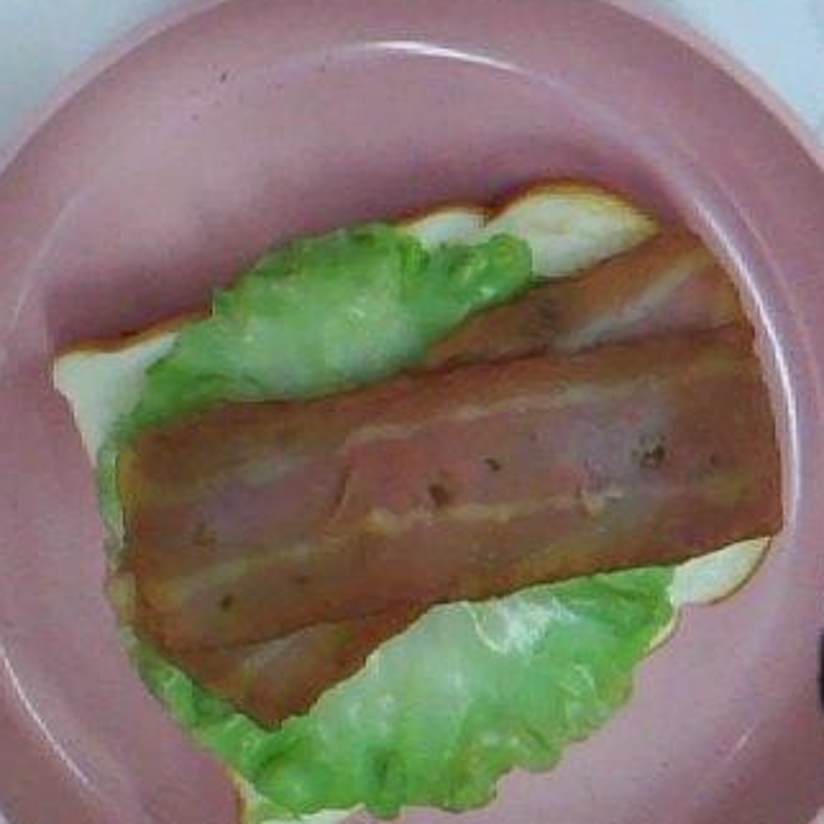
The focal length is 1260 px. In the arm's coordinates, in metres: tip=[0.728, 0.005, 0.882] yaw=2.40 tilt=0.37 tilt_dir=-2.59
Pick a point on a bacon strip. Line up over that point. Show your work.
Bacon strip: pixel (464, 482)
Spot straight below the gripper: (241, 433)
Gap right in the picture ≈ 0.042 m
Gap up in the picture ≈ -0.009 m
Picture right, in the arm's axes = (cos(yaw), sin(yaw)) = (cos(2.40), sin(2.40)) = (-0.737, 0.675)
Picture up, in the arm's axes = (-sin(yaw), cos(yaw)) = (-0.675, -0.737)
Move = gap right × picture right + gap up × picture up = 0.042 × (-0.737, 0.675) + (-0.009) × (-0.675, -0.737) = (-0.025, 0.035) m
Goal = tip + move = (0.728, 0.005) + (-0.025, 0.035) = (0.703, 0.040) m
Distance to move = √((-0.025)² + 0.035²) = 0.043 m
Lined up before moving (within 0.02 m)? 0.043 ≥ 0.02, so no
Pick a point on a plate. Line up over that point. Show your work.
Plate: pixel (356, 88)
Spot straight below the gripper: (241, 433)
Gap right in the picture ≈ 0.026 m
Gap up in the picture ≈ 0.070 m
Picture right, in the arm's axes = (cos(yaw), sin(yaw)) = (cos(2.40), sin(2.40)) = (-0.737, 0.675)
Picture up, in the arm's axes = (-sin(yaw), cos(yaw)) = (-0.675, -0.737)
Move = gap right × picture right + gap up × picture up = 0.026 × (-0.737, 0.675) + 0.070 × (-0.675, -0.737) = (-0.066, -0.034) m
Goal = tip + move = (0.728, 0.005) + (-0.066, -0.034) = (0.662, -0.029) m
Distance to move = √((-0.066)² + (-0.034)²) = 0.074 m
Lined up before moving (within 0.02 m)? 0.074 ≥ 0.02, so no
